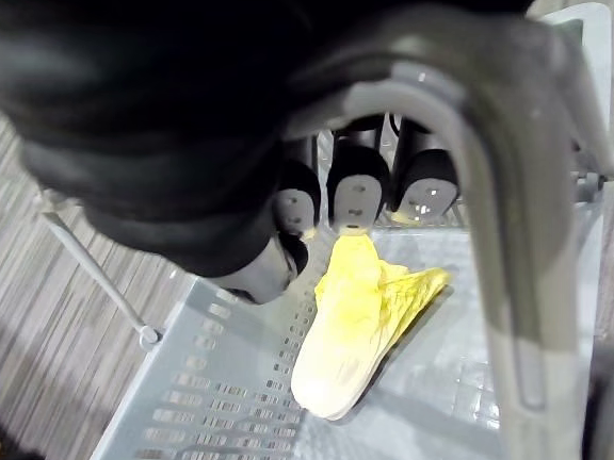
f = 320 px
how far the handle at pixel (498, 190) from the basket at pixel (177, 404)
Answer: about 268 mm
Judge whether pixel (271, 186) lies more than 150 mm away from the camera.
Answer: no
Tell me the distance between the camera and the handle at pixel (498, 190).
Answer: about 52 mm
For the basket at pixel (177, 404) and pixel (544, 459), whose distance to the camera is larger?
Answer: the basket at pixel (177, 404)
